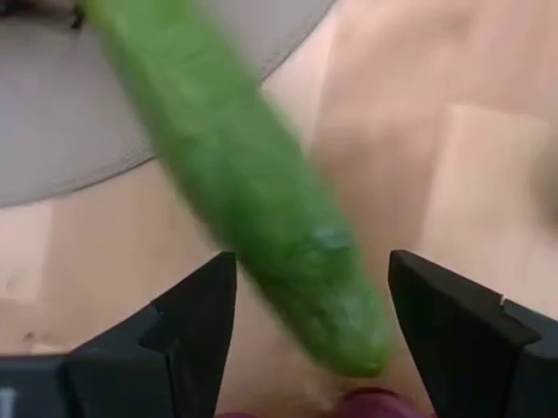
Which has the larger depth value, the point at [200, 50] or the point at [409, 123]?
1: the point at [200, 50] 2: the point at [409, 123]
2
Check which of the point at [490, 130] and the point at [448, 336] is farther from the camera.
1: the point at [448, 336] 2: the point at [490, 130]
2
Using depth, how far is the point at [200, 50] from the point at [208, 385]?
1: 95 millimetres 2: 378 millimetres 3: 190 millimetres 4: 48 millimetres
1
What distance separates the point at [551, 269] from the camera?
1: 149 millimetres 2: 236 millimetres
1
Quick one: depth of the point at [440, 237]?
1: 148 millimetres 2: 269 millimetres
1
If I'm looking through this camera, how far away is the point at [208, 385]?
1: 162 millimetres 2: 326 millimetres 3: 654 millimetres 4: 81 millimetres
4
Q: distance between the point at [409, 123] and the point at [490, 130]?
1: 18 millimetres 2: 10 millimetres 3: 6 millimetres 4: 31 millimetres
4
